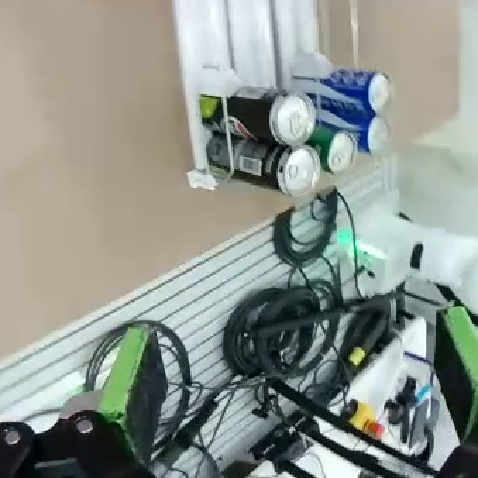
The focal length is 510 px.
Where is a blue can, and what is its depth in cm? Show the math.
Location: (363, 92)
Endpoints: (341, 111), (344, 69)
Size in the image = √((344 − 341)² + (111 − 69)²) = 42 px
Physical size ≈ 5.3 cm
Distance from the camera = focal length × physical size ÷ size in the image = 510 × 5.3 ÷ 42 = 64.4 cm
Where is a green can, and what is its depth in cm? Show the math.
Location: (334, 145)
Endpoints: (328, 170), (334, 131)
Size in the image = √((334 − 328)² + (170 − 131)²) = 39 px
Physical size ≈ 4.4 cm
Distance from the camera = focal length × physical size ÷ size in the image = 510 × 4.4 ÷ 39 = 57.5 cm
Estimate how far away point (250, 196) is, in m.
0.68
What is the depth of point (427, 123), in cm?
101.1
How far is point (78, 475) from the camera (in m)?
0.09
